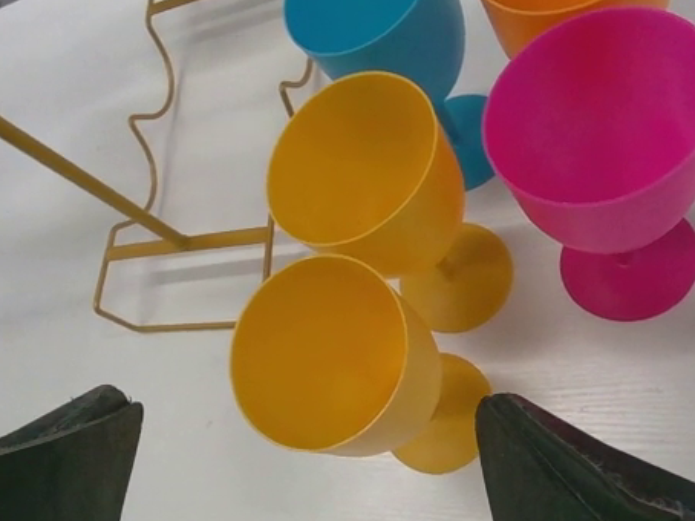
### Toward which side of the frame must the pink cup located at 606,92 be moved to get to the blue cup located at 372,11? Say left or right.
Left

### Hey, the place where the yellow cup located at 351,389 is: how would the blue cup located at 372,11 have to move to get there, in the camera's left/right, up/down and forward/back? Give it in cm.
1.3 cm to the left, 20.5 cm down, 1.9 cm back

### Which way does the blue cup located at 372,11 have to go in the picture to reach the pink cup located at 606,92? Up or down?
Down

